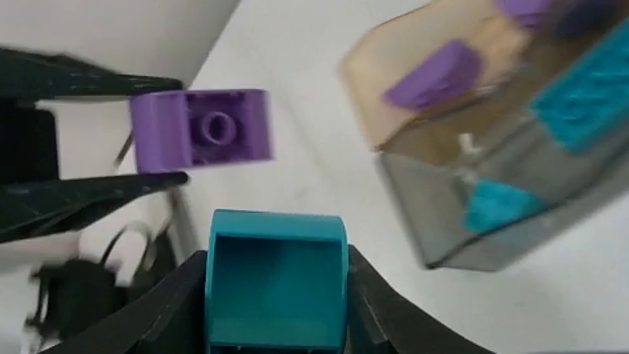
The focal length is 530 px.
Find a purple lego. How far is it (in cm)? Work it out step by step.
Location: (185, 129)
Opposite edges: (133, 134), (267, 125)
Apparent size = sqrt((267 - 133)^2 + (134 - 125)^2) = 134 px
Real size ≈ 5.7 cm
Distance = focal length * real size / apparent size = 530 * 5.7 / 134 = 22.5 cm
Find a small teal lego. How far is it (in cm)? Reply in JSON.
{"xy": [277, 265], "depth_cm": 12.5}
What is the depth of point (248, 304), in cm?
12.3
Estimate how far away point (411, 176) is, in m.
0.307
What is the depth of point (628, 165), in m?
0.266
